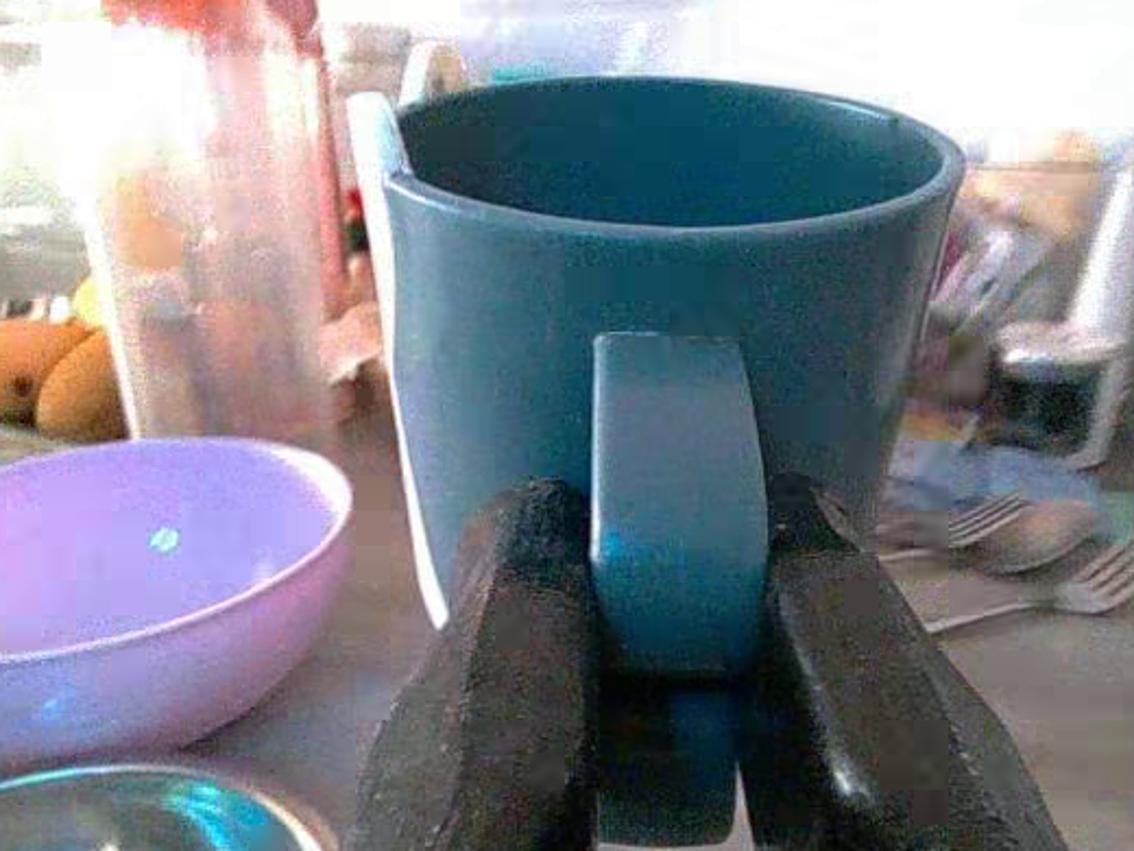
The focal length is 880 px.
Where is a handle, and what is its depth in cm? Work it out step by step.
Pixel: (679, 535)
Edge pixels: (594, 505), (764, 505)
Size in pixels = 764 - 594 = 170 px
Real size: about 1.4 cm
Distance = focal length * real size / size in pixels = 880 * 1.4 / 170 = 7.2 cm
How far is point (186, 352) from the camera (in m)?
0.366
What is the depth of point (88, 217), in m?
0.341
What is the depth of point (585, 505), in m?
0.084
